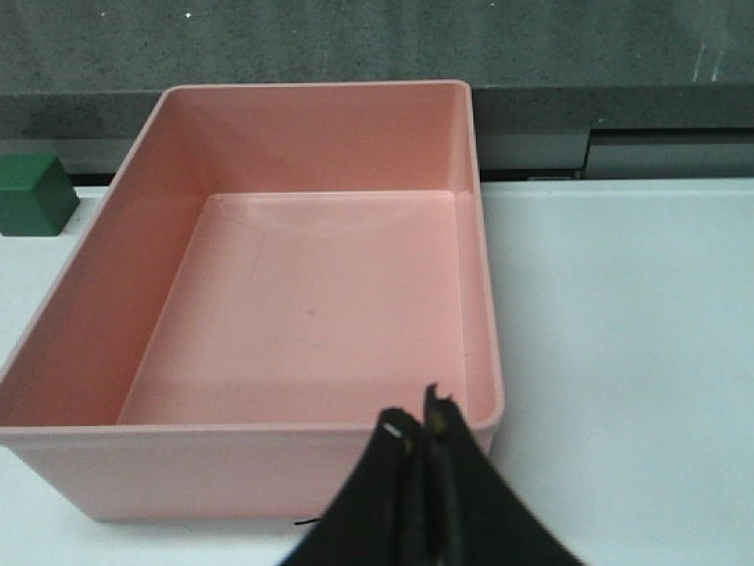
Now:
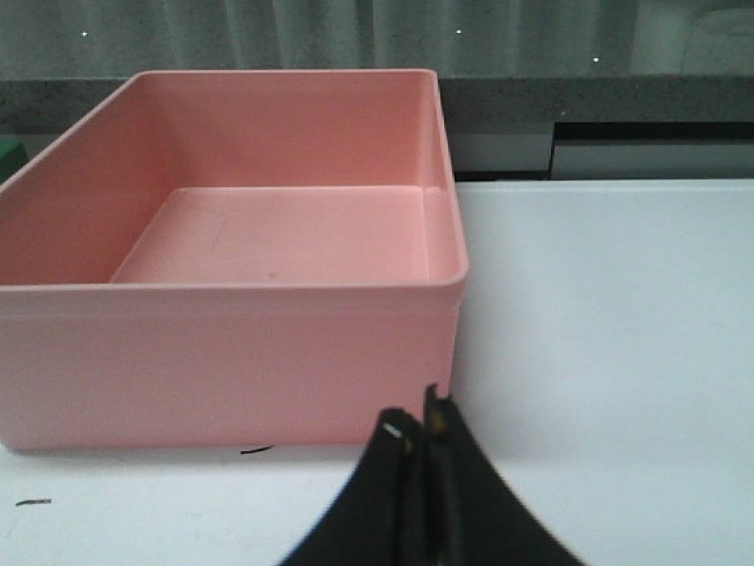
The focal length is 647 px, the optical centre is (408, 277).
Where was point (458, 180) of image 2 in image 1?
[488, 181]
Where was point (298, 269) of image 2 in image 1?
[335, 302]
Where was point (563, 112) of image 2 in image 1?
[600, 119]
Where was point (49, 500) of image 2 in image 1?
out of view
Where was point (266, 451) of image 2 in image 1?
hidden
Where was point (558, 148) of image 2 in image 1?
[593, 148]
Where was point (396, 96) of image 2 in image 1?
[428, 108]
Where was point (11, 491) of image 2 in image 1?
[98, 562]
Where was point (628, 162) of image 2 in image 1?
[665, 162]
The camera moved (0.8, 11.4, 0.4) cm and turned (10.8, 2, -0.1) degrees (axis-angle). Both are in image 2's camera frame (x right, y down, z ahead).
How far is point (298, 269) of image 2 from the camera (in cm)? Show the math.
In image 1: (335, 302)
Lens distortion: small
With the camera's turn undone = (335, 302) rotated by (-10.8, -2, 0.1) degrees = (310, 427)
Shift in y = 427 - 269 = 158 px
Pixels from centre = 427 - 277 = 150 px
Depth = (focal length * move down - pixels from centre * move ahead) / shift = (647 * 11.4 - 150 * 0.4) / 158 = (7375.8 - 60) / 158 = 7315.8 / 158 = 46.3 cm
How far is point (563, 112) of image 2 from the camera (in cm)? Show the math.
In image 1: (600, 119)
Lens distortion: small
With the camera's turn undone = (600, 119) rotated by (-10.8, -2, 0.1) degrees = (571, 245)
Shift in y = 245 - 112 = 133 px
Pixels from centre = 245 - 277 = -32 px
Depth = (focal length * move down - pixels from centre * move ahead) / shift = (647 * 11.4 - (-32) * 0.4) / 133 = (7375.8 - (-12.8)) / 133 = 7388.6 / 133 = 55.6 cm
